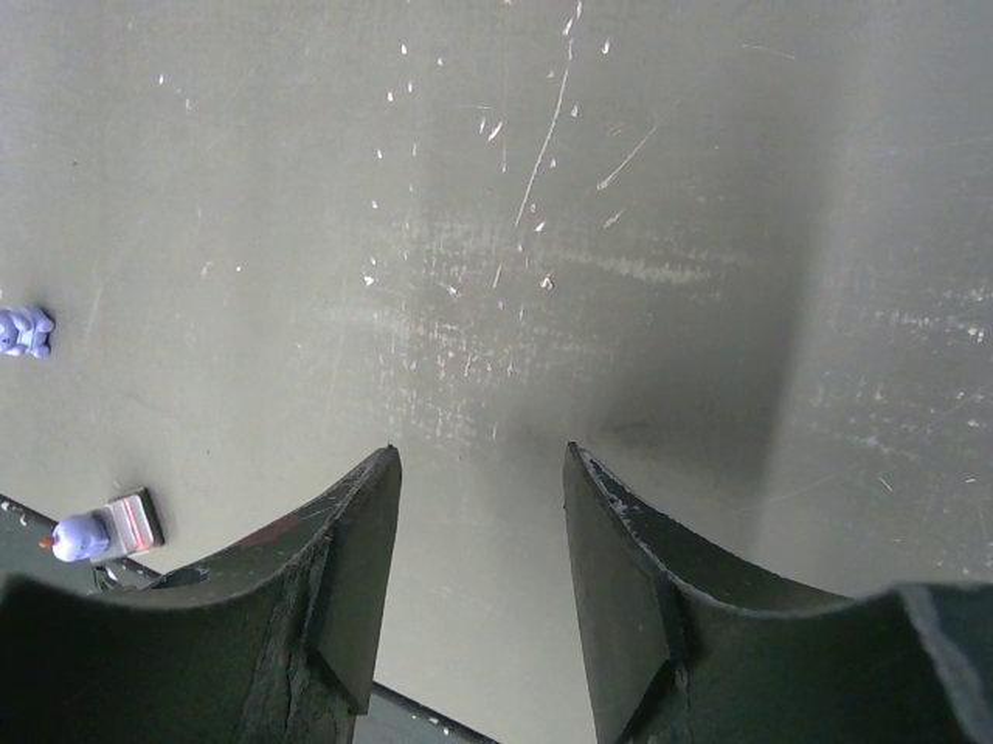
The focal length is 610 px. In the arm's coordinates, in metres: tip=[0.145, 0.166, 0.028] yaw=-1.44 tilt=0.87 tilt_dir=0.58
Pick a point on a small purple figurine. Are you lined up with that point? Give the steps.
Small purple figurine: pixel (25, 326)
Spot straight below the gripper: (516, 443)
Offset right in the image ≈ -0.218 m
Offset up in the image ≈ 0.028 m
Image right, in the arm's axes = (cos(yaw), sin(yaw)) = (cos(-1.44), sin(-1.44)) = (0.130, -0.991)
Image up, in the arm's axes = (-sin(yaw), cos(yaw)) = (0.991, 0.130)
Move = offset right × image right + offset up × image up = -0.218 × (0.130, -0.991) + 0.028 × (0.991, 0.130) = (-0.001, 0.220) m
Target = tip + move = (0.145, 0.166) + (-0.001, 0.220) = (0.144, 0.386) m
Distance to move = √((-0.001)² + 0.220²) = 0.220 m
Lined up (within 0.02 m)? 0.220 ≥ 0.02, so no
